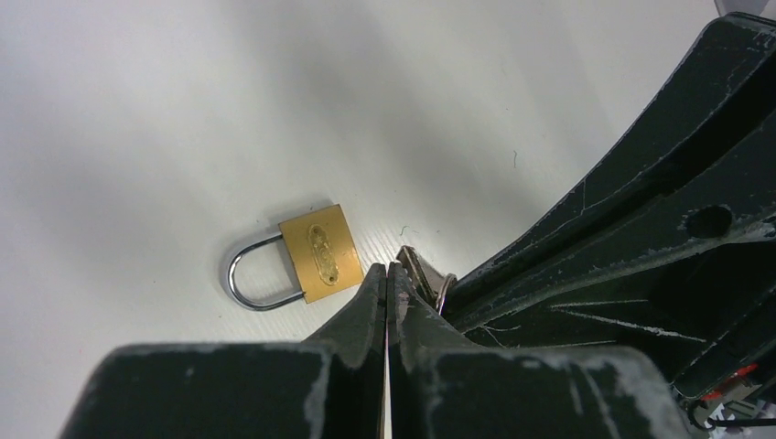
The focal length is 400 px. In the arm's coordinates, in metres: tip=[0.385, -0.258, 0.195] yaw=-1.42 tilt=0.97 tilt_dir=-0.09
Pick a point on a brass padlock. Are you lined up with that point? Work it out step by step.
Brass padlock: at (316, 237)
Where the gripper would land if lowered straight down: (320, 254)
Offset right in the picture ≈ -0.003 m
Offset up in the picture ≈ 0.013 m
Picture right, in the arm's axes = (cos(yaw), sin(yaw)) = (cos(-1.42), sin(-1.42)) = (0.150, -0.989)
Picture up, in the arm's axes = (-sin(yaw), cos(yaw)) = (0.989, 0.150)
Move = offset right × picture right + offset up × picture up = -0.003 × (0.150, -0.989) + 0.013 × (0.989, 0.150) = (0.012, 0.005) m
New position = tip + move = (0.385, -0.258) + (0.012, 0.005) = (0.397, -0.253) m
Length of the move = √(0.012² + 0.005²) = 0.013 m
Lined up (within 0.02 m)? 0.013 < 0.02, so yes
